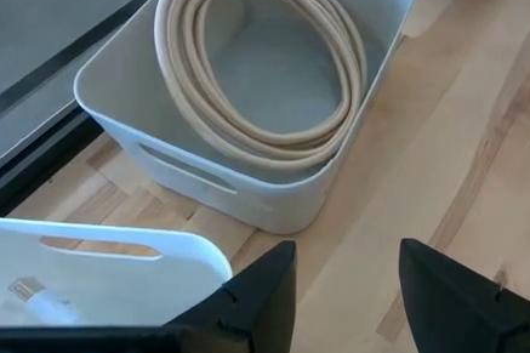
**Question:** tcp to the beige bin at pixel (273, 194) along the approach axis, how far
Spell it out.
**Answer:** Three inches.

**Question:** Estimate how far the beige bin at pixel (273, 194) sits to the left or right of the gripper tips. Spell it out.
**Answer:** One inch left.

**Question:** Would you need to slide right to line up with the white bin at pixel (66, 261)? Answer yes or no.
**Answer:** No.

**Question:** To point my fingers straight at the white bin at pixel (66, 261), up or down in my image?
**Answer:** Down.

